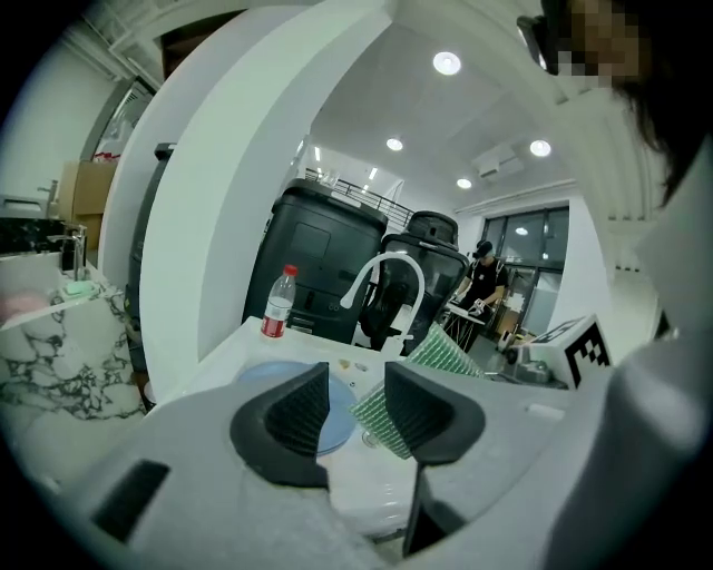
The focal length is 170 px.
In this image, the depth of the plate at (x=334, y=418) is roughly 28.0 centimeters.
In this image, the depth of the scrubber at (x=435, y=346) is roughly 14.1 centimeters.
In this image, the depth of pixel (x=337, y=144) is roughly 499.6 centimeters.
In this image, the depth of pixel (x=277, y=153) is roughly 35.8 centimeters.
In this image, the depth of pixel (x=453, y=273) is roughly 86.3 centimeters.
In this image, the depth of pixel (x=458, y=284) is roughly 87.7 centimeters.
